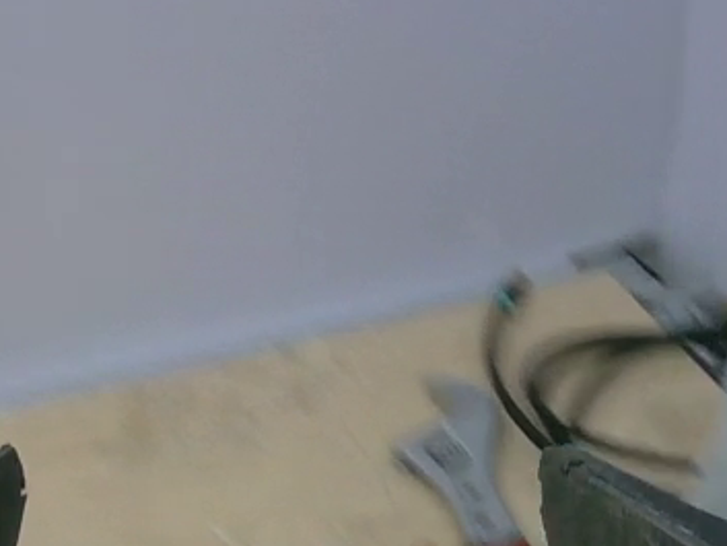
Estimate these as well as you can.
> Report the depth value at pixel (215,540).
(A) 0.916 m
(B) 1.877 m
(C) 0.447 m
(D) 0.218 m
(C) 0.447 m
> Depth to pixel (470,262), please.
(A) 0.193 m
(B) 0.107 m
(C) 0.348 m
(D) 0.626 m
(D) 0.626 m
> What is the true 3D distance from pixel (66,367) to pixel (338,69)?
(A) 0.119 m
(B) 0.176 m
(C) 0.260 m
(C) 0.260 m
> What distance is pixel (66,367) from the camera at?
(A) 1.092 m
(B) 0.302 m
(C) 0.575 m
(C) 0.575 m
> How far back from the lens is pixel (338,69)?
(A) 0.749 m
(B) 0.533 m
(B) 0.533 m
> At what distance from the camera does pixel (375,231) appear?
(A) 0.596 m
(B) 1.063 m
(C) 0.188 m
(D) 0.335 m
(A) 0.596 m
